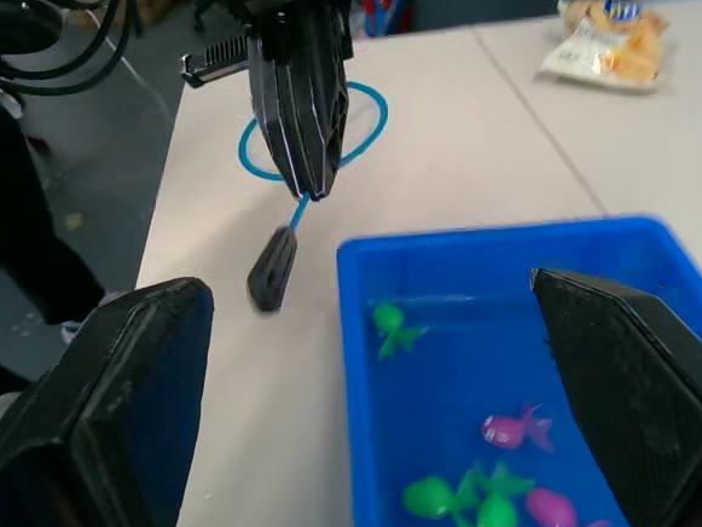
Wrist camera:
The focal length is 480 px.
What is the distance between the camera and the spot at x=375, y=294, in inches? 11.8in.
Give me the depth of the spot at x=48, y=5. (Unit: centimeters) 27.1cm.
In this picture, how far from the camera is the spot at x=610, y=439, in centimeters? 7.3cm.
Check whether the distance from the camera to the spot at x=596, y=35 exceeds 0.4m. Yes.
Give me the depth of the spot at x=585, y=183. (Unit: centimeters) 44.9cm.
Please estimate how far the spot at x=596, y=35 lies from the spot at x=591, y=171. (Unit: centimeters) 21.3cm.
